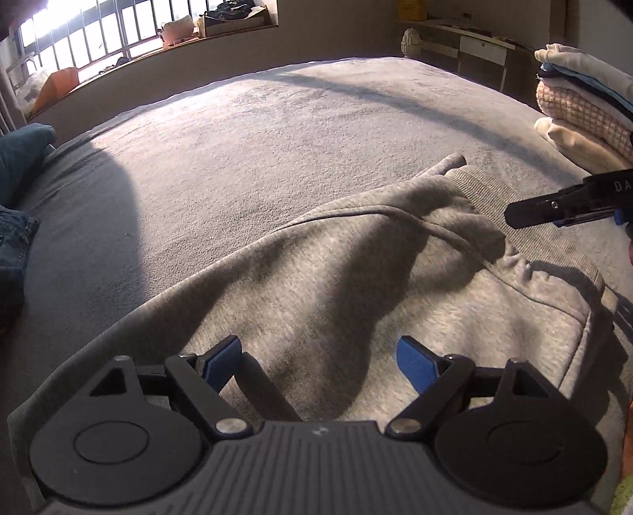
### How far apart are the spot at pixel (122, 98) and the spot at pixel (99, 84) in real space, point to point, in inches?
6 inches

### What's the distance from my viewpoint to the spot at pixel (342, 254), in inches?
7 inches

### How far off is the spot at pixel (179, 258) from whoever took this picture, in inches?
10 inches

### I need to know which is nearer the camera, the spot at pixel (484, 253) or the spot at pixel (122, 98).
the spot at pixel (484, 253)

### how much behind the spot at pixel (167, 197) is the spot at pixel (99, 84)
(in inches)
25 inches

### distance from camera to the spot at pixel (503, 148), in inches?
15 inches

### Give me the direct distance from the spot at pixel (484, 253) to the spot at pixel (179, 258). (in inches)
10 inches

### Between the spot at pixel (167, 197) and the spot at pixel (342, 254), how far is it, in inches?
10 inches

